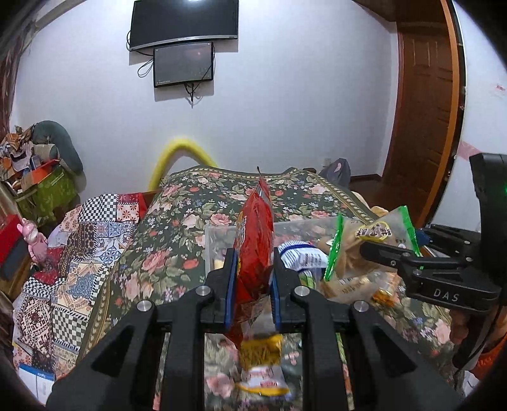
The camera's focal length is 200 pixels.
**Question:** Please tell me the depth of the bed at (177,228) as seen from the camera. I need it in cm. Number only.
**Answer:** 41.1

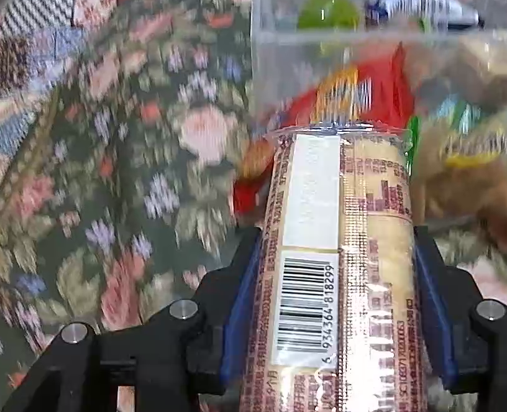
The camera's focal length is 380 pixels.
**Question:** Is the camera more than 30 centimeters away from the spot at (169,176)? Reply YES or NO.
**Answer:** NO.

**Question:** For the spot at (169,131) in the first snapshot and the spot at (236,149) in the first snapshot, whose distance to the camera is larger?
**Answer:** spot at (236,149) in the first snapshot

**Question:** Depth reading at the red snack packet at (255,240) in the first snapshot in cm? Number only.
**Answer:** 9.7

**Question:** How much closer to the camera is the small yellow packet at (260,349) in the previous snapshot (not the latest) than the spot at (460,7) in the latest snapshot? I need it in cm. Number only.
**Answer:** 6.7

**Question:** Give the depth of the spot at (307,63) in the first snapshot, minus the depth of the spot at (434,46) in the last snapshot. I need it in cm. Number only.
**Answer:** 97.4

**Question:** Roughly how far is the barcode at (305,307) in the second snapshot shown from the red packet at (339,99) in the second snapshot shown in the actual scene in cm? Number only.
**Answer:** 13.1

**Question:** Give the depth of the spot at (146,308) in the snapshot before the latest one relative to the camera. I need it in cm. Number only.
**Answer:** 6.1

